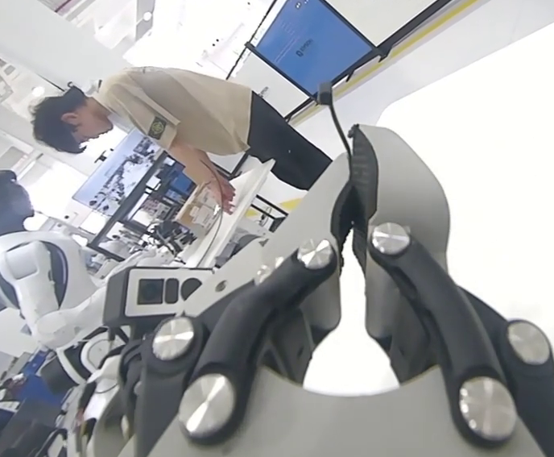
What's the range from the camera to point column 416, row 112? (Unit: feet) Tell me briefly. Approximately 1.9 feet.
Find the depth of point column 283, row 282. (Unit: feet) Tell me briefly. 0.3 feet.
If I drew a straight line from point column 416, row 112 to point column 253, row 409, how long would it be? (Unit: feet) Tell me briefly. 2.0 feet or so.
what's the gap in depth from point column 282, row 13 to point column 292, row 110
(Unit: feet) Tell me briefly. Estimated 3.8 feet.
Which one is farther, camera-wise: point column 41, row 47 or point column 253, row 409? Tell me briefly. point column 41, row 47
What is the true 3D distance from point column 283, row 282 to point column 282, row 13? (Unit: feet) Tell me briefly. My estimate is 11.6 feet.
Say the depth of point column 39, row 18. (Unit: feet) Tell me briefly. Somewhere near 11.9 feet.
